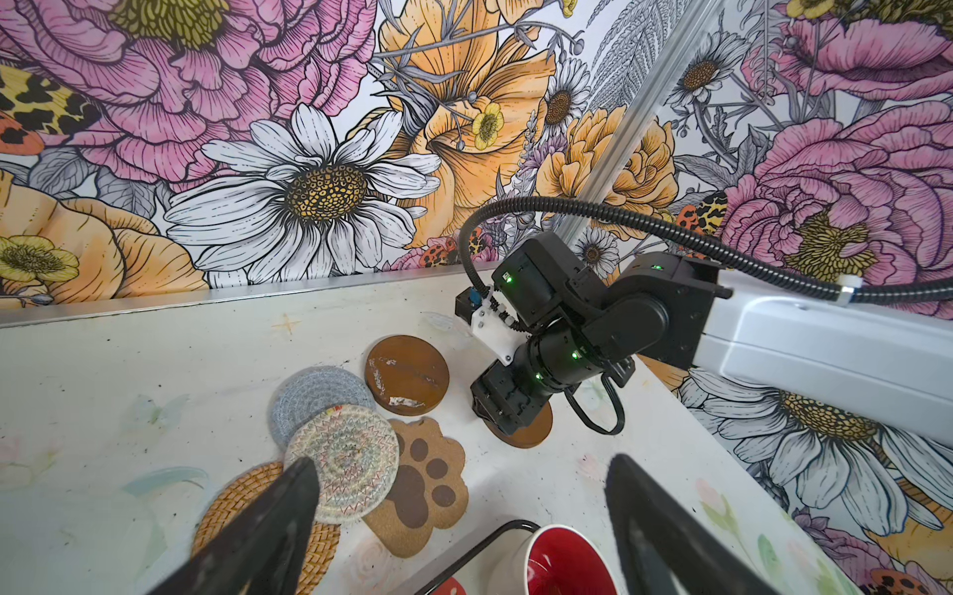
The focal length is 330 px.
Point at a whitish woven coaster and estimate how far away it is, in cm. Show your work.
Location: (349, 439)
Endpoints: (321, 413), (373, 509)
Size in pixels = √((373 - 321)² + (509 - 413)²) = 109 px
Actual size ≈ 10.4 cm
Distance = focal length · actual size / size in pixels = 330 · 10.4 / 109 = 31.5 cm
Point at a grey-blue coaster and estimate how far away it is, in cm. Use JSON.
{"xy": [322, 387], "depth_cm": 38.5}
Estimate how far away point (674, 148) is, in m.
0.636
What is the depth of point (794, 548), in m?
0.462
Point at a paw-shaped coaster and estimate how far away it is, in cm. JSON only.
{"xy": [428, 497], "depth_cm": 34.1}
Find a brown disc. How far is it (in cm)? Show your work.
Location: (405, 368)
Endpoints: (365, 375), (448, 375)
Size in pixels = 448 - 365 = 83 px
Actual size ≈ 10.8 cm
Distance = focal length · actual size / size in pixels = 330 · 10.8 / 83 = 42.9 cm
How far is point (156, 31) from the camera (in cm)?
28.1
